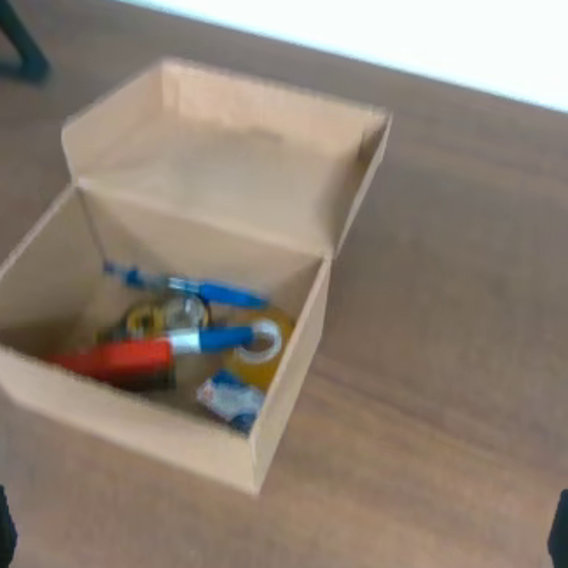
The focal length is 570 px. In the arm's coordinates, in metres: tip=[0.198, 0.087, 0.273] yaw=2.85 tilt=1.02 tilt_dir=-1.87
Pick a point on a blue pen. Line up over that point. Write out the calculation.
Blue pen: at (215, 290)
Spot straight below the gripper: below the picture
Error right in the picture ≈ -0.050 m
Error up in the picture ≈ 0.227 m
Picture right, in the arm's axes = (cos(yaw), sin(yaw)) = (cos(2.85), sin(2.85)) = (-0.958, 0.287)
Picture up, in the arm's axes = (-sin(yaw), cos(yaw)) = (-0.287, -0.958)
Move = error right × picture right + error up × picture up = -0.050 × (-0.958, 0.287) + 0.227 × (-0.287, -0.958) = (-0.017, -0.232) m
New position = tip + move = (0.198, 0.087) + (-0.017, -0.232) = (0.181, -0.145) m
Length of the move = √((-0.017)² + (-0.232)²) = 0.233 m
Lined up before the move (within 0.02 m)? 0.233 ≥ 0.02, so no
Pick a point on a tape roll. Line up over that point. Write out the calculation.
Tape roll: at (250, 360)
Spot straight below the gripper: below the picture
Error right in the picture ≈ -0.022 m
Error up in the picture ≈ 0.173 m
Picture right, in the arm's axes = (cos(yaw), sin(yaw)) = (cos(2.85), sin(2.85)) = (-0.958, 0.287)
Picture up, in the arm's axes = (-sin(yaw), cos(yaw)) = (-0.287, -0.958)
Move = error right × picture right + error up × picture up = -0.022 × (-0.958, 0.287) + 0.173 × (-0.287, -0.958) = (-0.029, -0.172) m
New position = tip + move = (0.198, 0.087) + (-0.029, -0.172) = (0.169, -0.085) m
Length of the move = √((-0.029)² + (-0.172)²) = 0.174 m
Lined up before the move (within 0.02 m)? 0.174 ≥ 0.02, so no
